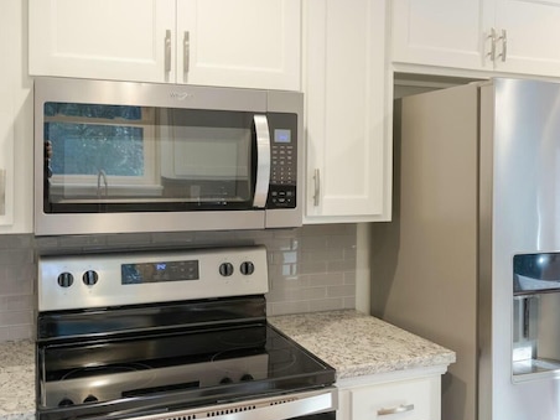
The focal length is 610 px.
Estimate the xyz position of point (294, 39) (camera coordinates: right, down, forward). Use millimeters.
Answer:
(47, -548, 1974)

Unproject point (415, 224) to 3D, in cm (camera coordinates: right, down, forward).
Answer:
(48, 5, 214)

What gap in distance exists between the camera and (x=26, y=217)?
68.0 inches

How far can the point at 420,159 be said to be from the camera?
2107 mm

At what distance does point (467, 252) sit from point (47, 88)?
129 centimetres

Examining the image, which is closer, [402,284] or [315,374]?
[315,374]

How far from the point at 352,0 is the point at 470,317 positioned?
3.62ft

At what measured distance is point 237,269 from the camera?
2.15 meters

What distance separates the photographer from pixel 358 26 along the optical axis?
2.06 metres

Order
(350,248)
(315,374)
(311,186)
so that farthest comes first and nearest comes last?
(350,248) > (311,186) > (315,374)

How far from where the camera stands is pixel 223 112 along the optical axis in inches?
72.6

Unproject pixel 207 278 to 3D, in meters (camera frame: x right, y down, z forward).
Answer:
(-0.25, 0.23, 2.11)

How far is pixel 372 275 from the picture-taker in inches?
96.3

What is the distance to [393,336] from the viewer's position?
205cm

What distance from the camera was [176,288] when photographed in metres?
2.06

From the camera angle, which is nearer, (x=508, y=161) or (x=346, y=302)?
(x=508, y=161)

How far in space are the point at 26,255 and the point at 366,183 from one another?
1.14m

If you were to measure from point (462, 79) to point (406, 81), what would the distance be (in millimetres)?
212

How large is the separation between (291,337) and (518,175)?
89 centimetres

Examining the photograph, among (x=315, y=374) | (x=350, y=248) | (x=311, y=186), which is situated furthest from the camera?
(x=350, y=248)

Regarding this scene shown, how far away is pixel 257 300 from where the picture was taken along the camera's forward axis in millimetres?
2190

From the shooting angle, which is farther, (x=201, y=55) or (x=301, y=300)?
(x=301, y=300)

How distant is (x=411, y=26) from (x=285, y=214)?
0.81 metres
